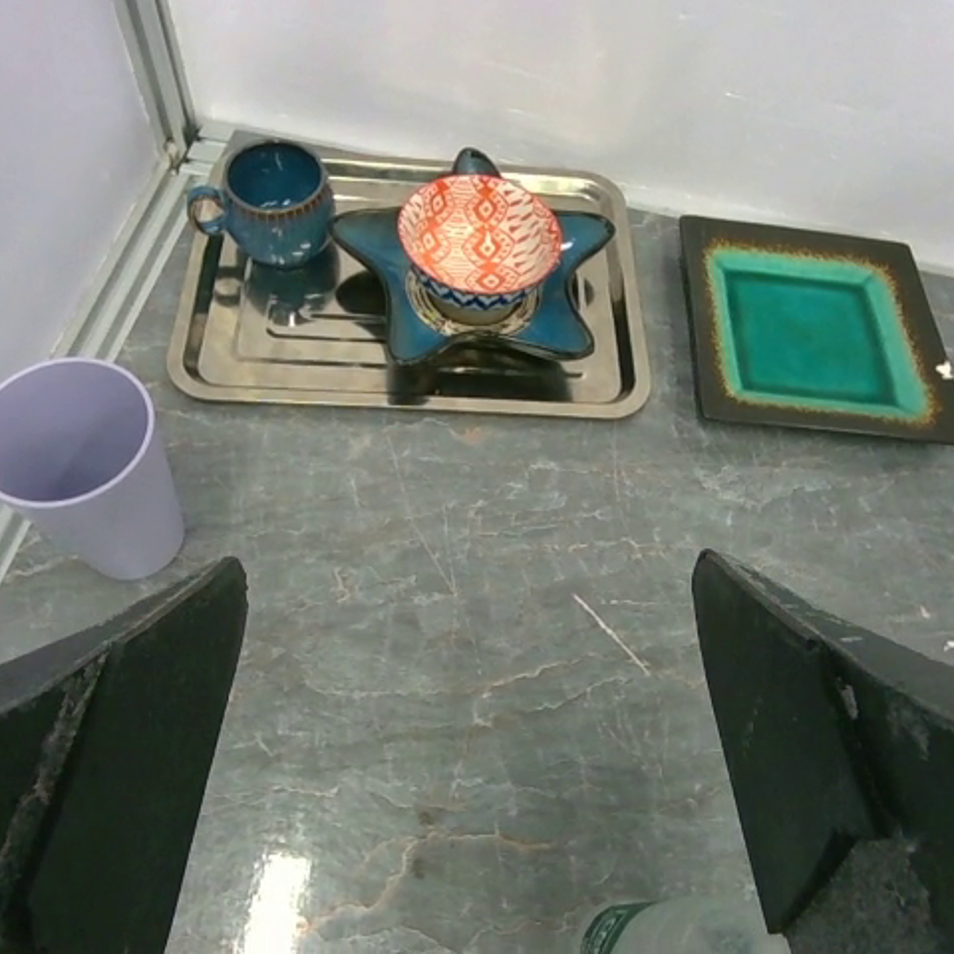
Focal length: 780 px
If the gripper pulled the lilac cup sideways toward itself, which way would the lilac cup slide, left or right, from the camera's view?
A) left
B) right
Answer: B) right
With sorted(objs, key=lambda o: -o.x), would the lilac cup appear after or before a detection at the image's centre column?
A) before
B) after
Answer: B) after
